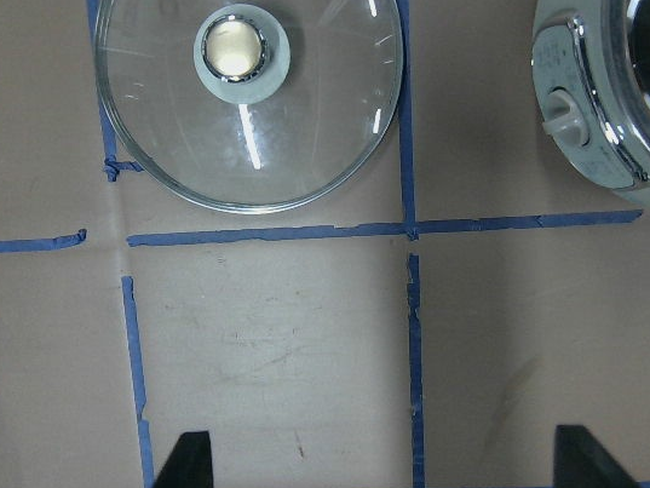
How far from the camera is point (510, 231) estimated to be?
0.451 meters

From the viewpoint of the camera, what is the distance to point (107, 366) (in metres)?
0.491

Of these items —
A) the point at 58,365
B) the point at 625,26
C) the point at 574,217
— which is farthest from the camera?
the point at 58,365

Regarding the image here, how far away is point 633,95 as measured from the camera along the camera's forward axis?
0.302m

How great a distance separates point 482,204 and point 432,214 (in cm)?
4.1

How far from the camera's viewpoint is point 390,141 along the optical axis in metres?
0.444

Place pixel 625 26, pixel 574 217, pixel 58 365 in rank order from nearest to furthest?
pixel 625 26
pixel 574 217
pixel 58 365

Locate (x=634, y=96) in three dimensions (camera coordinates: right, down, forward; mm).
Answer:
(170, -81, 303)

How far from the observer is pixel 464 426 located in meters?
0.482

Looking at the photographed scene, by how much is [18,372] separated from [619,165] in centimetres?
50.0

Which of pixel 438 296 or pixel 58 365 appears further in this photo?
pixel 58 365

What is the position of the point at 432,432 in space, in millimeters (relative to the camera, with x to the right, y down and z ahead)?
(93, 164, 485)

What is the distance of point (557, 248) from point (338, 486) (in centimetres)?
27.9

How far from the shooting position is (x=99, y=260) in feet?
1.559

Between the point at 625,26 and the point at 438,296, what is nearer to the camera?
the point at 625,26

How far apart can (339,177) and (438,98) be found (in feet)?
0.325

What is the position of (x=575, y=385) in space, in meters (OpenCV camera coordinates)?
(0.212, 0.120, 0.470)

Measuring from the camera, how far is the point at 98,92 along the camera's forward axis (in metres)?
0.442

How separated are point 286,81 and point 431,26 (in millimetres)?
120

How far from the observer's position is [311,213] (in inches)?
18.04

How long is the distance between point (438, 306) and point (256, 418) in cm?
18.6

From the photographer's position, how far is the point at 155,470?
0.506 metres

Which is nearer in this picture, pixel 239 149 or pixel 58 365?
pixel 239 149
